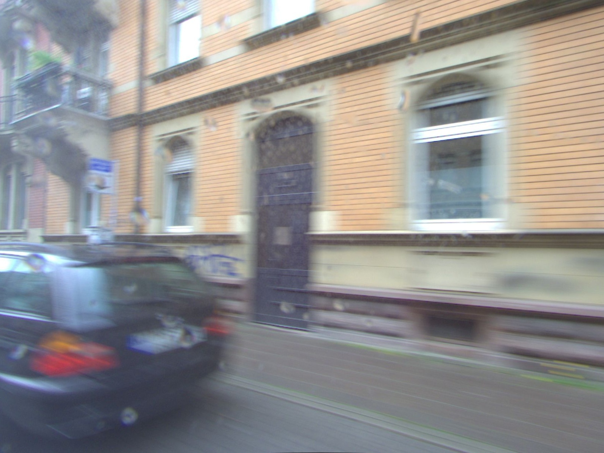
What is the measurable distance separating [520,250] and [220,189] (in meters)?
5.19

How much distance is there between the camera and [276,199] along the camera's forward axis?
6593 millimetres

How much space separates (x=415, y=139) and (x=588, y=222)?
2318 millimetres

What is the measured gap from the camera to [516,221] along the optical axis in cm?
433

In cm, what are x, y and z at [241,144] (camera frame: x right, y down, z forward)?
(-112, -146, 696)

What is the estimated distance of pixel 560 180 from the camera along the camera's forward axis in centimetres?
412

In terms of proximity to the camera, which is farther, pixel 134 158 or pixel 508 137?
pixel 134 158

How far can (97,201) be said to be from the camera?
10.00m

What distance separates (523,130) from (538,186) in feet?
2.19

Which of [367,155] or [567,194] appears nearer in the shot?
[567,194]

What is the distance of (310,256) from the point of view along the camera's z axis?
621 centimetres

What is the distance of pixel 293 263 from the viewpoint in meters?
6.32

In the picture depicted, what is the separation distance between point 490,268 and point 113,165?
8000 millimetres

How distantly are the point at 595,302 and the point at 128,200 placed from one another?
878 cm

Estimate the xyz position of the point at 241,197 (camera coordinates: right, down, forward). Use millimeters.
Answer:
(-1114, -512, 6904)

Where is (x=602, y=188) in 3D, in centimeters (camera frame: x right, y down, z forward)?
(326, -40, 390)

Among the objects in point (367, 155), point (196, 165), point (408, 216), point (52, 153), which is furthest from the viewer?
point (52, 153)

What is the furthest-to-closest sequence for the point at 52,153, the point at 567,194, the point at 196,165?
the point at 52,153 → the point at 196,165 → the point at 567,194

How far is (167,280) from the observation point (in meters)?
3.88

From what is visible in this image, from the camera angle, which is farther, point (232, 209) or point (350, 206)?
point (232, 209)

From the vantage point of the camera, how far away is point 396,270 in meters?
5.14

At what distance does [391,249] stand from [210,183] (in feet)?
12.9

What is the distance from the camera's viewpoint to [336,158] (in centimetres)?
580
